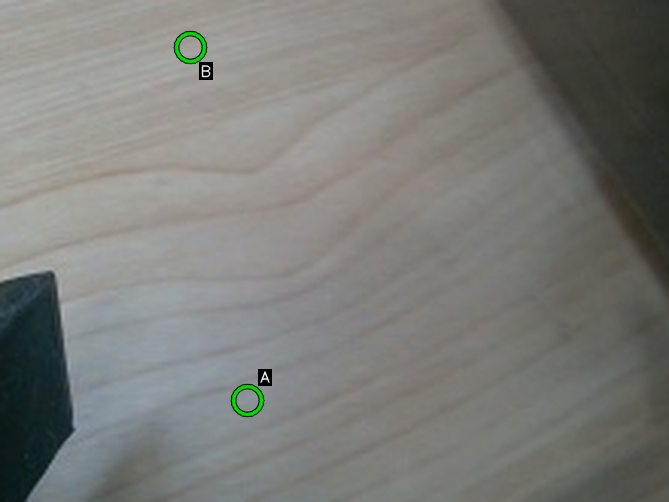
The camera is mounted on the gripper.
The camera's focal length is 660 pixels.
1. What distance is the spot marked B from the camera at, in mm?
Its depth is about 152 mm.
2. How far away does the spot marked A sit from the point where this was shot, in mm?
Maybe 110 mm.
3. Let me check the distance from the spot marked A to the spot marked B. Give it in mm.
Approximately 85 mm.
